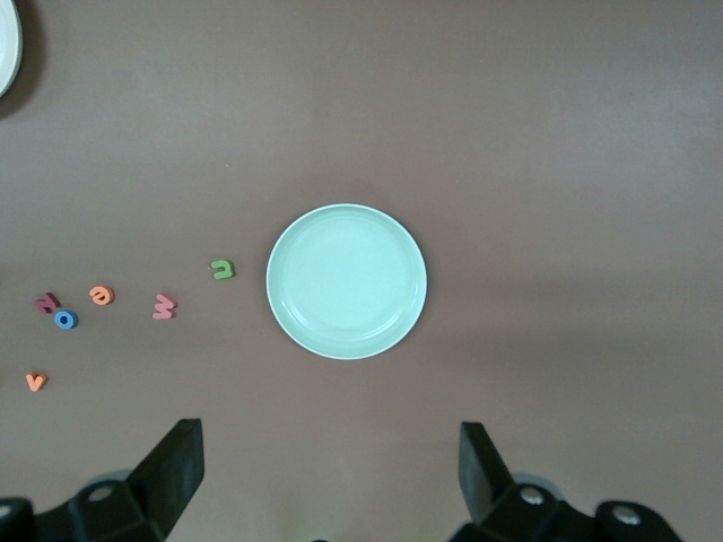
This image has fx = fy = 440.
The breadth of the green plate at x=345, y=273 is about 19.8 cm.
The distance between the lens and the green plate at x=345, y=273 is 55.8 cm.
